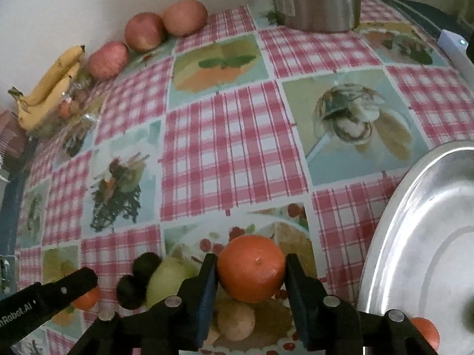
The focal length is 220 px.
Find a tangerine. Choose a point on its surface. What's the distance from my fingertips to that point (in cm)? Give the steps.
Where the fingertips would meet: pixel (250, 264), depth ≈ 12.9 cm
Tangerine: pixel (250, 267), depth ≈ 10.3 cm
Ahead = object depth - fingertip depth = 10.3 - 12.9 = -2.6 cm
Right of the fingertips ≈ 0.0 cm
Down from the fingertips ≈ -0.6 cm
Straight-line distance = √(ahead² + right² + down²) = √((-2.6)² + 0.0² + (-0.6)²) = 2.7 cm
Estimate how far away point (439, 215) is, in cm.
12.2
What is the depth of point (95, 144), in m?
0.241
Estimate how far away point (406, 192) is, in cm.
10.7
